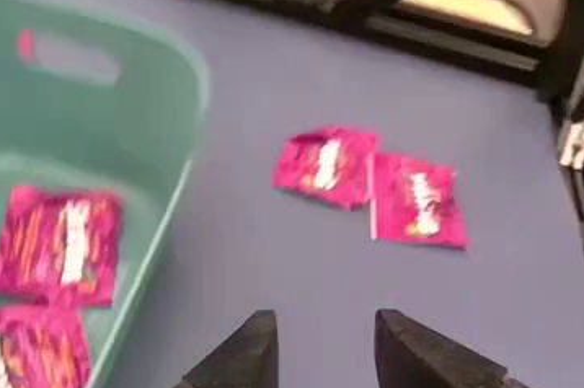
A sideways reach starts at the magenta-pink candy packet seen at x=323, y=163 and ends at the magenta packet seen at x=54, y=260. Which image direction is that, right or left?
Answer: left
If you were moving the magenta packet seen at x=54, y=260 instead, would you move it left or right, as the camera sees it, to put it dead centre?
Answer: right
Trimming the image upward from its lower edge, which of the magenta packet seen at x=54, y=260 or the magenta-pink candy packet seen at x=323, y=163 is the last to be trimmed off?
Answer: the magenta-pink candy packet
